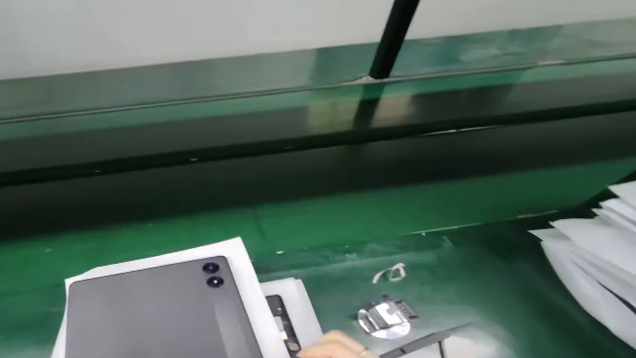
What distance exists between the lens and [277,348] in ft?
0.773

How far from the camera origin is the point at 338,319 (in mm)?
352

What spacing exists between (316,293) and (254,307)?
0.432 feet

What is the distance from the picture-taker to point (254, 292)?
0.272 m

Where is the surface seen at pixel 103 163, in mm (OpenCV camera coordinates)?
(-418, -47, 536)

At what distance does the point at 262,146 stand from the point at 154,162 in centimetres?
22.2

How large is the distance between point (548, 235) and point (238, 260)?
42.3 centimetres

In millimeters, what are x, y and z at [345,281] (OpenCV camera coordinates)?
(34, 174, 394)

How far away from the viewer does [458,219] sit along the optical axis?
0.534 m

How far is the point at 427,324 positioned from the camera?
0.366 m

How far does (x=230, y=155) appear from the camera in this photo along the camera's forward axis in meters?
0.624

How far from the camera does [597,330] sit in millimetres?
417

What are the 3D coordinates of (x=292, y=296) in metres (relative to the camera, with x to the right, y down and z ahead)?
(-0.029, 0.186, 0.351)

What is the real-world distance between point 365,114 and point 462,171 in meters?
0.387

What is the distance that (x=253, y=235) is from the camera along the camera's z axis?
0.442 metres

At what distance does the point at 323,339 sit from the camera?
0.234 m
